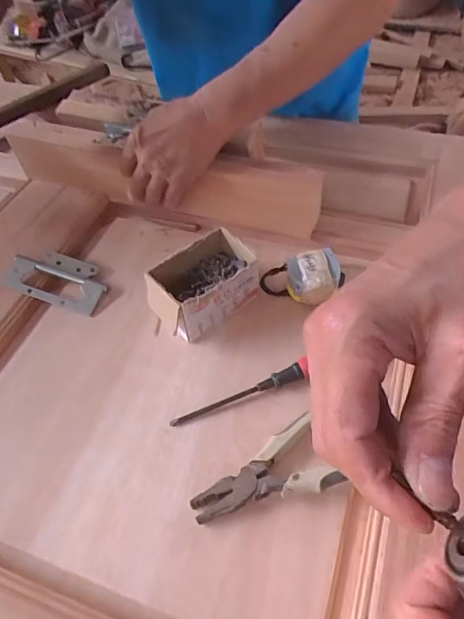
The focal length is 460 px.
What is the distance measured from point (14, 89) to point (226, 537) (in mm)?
862

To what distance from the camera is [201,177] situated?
572 millimetres

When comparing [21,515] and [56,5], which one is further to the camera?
[56,5]

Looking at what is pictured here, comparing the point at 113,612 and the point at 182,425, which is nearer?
the point at 113,612

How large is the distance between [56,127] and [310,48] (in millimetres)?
367

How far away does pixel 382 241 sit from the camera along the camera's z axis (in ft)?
1.962

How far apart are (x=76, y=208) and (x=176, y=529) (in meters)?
0.468

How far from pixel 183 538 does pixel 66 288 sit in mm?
329

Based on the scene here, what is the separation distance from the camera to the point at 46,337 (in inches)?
21.12

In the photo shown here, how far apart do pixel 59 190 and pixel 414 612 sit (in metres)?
0.669

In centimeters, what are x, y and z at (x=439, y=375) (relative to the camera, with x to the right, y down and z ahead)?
(7.8, 2.5, 17.5)

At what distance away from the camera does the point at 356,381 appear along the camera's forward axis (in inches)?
6.67

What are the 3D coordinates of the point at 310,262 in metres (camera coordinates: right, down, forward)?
(0.092, -0.055, 0.539)

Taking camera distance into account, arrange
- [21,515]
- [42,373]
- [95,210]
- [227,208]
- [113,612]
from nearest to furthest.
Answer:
1. [113,612]
2. [21,515]
3. [42,373]
4. [227,208]
5. [95,210]

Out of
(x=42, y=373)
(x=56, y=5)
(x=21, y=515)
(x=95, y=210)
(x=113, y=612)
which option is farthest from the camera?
(x=56, y=5)

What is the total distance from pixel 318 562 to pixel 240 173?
1.376ft

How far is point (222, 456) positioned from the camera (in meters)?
0.445

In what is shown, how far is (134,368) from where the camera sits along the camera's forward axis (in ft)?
1.686

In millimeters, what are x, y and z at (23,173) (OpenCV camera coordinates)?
(-320, -209, 711)

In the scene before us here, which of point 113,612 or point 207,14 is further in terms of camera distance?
point 207,14

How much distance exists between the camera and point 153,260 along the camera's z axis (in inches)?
23.91

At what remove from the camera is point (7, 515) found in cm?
42.4

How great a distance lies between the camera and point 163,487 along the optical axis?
1.415ft
